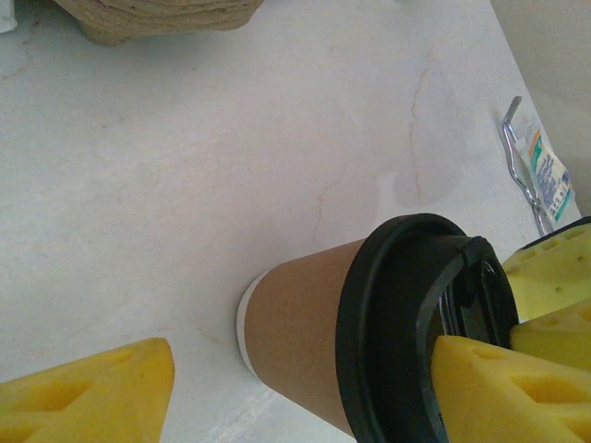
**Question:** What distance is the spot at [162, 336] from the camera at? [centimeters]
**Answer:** around 16.2 cm

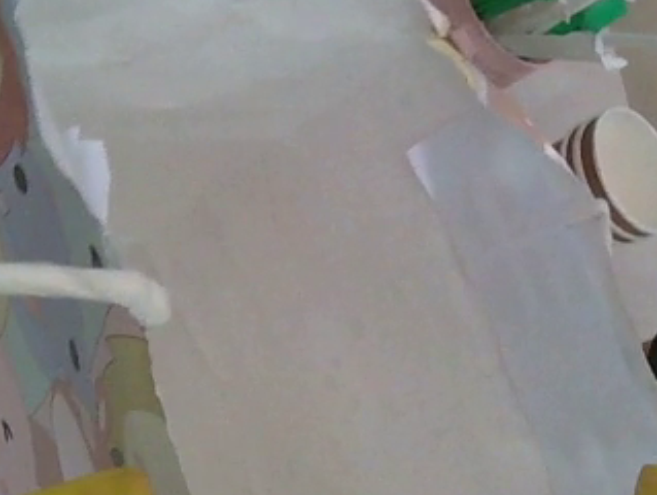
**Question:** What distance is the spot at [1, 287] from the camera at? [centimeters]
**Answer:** around 11.9 cm

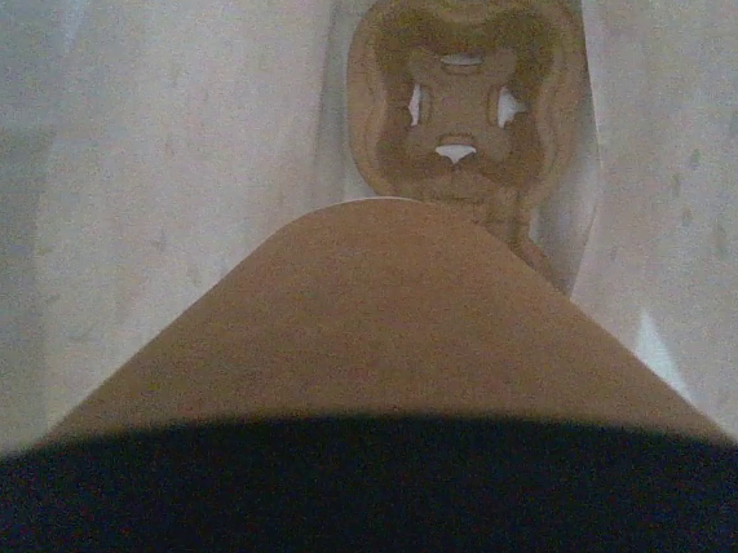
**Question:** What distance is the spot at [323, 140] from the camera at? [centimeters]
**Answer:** around 29.4 cm

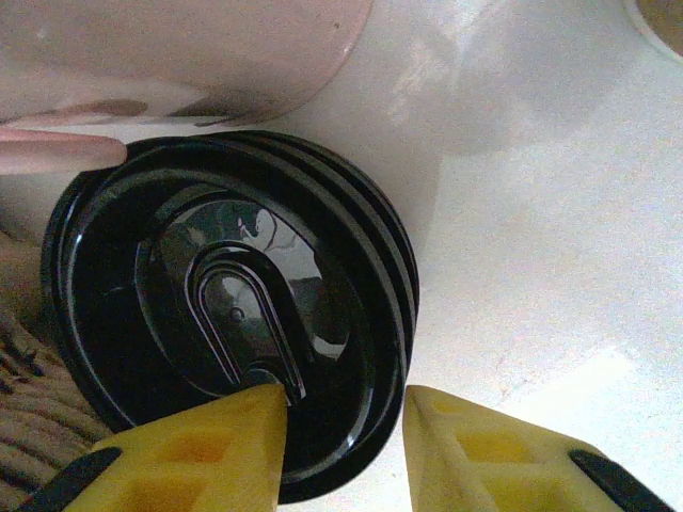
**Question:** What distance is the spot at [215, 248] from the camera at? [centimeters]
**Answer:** around 11.0 cm

